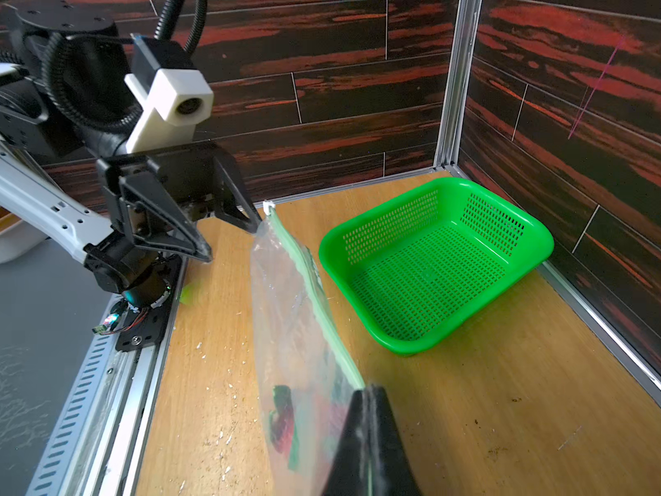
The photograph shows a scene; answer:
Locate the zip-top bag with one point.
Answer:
(288,317)

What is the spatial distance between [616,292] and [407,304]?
1.118 ft

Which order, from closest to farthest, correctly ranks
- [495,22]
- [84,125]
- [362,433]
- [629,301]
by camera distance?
[362,433] < [84,125] < [629,301] < [495,22]

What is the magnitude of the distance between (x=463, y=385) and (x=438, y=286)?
17.2 cm

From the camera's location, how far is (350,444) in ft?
0.229

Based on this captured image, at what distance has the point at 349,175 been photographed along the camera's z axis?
2.786 feet

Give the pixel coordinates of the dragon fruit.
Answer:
[285, 425]

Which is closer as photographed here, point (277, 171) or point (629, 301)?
point (629, 301)

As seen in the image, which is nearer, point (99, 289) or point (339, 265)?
point (339, 265)

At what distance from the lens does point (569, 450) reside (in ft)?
1.078

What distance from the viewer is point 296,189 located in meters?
0.852

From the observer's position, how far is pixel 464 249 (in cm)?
57.3

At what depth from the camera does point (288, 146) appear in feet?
2.508

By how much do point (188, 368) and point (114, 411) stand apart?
0.105 metres

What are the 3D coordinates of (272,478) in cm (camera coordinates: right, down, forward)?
(-7.3, 27.4, 36.7)

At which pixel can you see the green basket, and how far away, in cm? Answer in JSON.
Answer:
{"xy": [430, 265], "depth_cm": 55.5}

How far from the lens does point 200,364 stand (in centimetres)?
49.1

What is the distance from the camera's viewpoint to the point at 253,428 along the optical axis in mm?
411

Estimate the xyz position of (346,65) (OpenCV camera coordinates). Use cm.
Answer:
(4.2, -40.7, 66.1)

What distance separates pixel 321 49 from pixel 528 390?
0.736m
